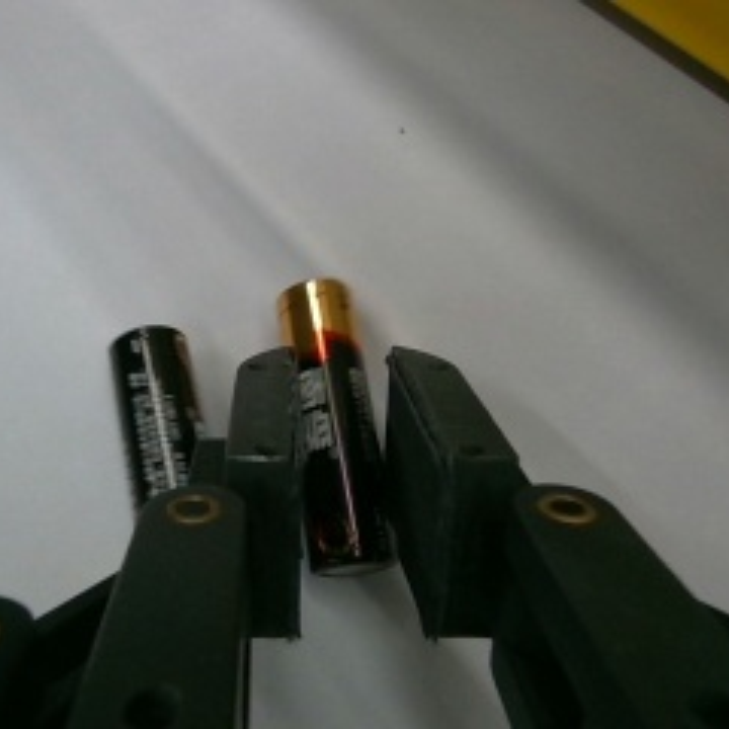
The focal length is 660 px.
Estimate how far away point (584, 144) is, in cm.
14.2
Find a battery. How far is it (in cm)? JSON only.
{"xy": [338, 457], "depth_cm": 9.4}
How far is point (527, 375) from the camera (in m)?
0.12
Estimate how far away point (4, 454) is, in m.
0.12
